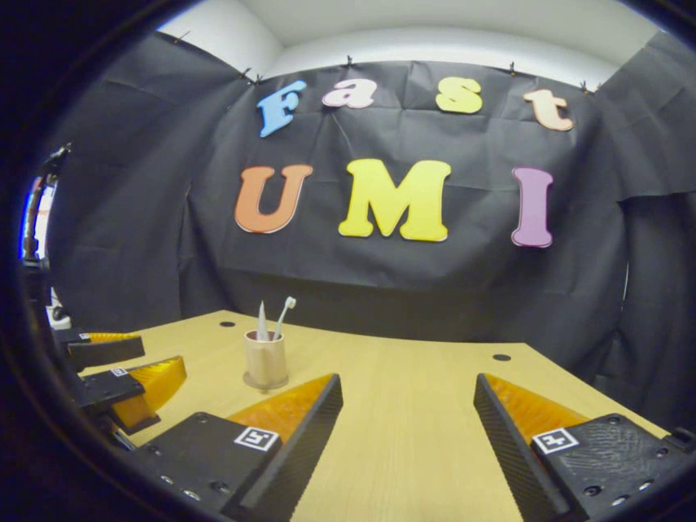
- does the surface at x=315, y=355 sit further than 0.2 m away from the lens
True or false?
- True
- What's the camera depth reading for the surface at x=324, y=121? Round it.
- 0.86 m
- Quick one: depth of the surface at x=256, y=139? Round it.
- 0.86 m
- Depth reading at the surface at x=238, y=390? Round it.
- 0.37 m
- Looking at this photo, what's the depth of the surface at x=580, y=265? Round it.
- 0.55 m
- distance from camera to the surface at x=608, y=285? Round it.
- 0.50 m
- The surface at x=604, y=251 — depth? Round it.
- 0.51 m
